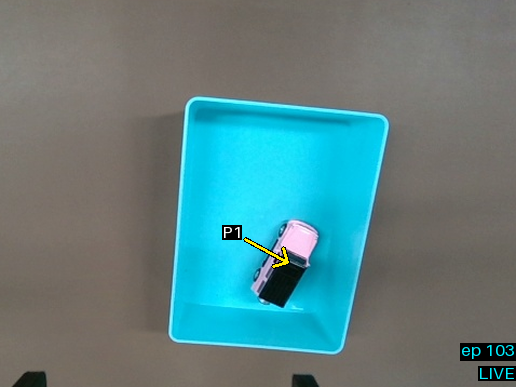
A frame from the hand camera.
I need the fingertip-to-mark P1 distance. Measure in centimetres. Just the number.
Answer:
44.2
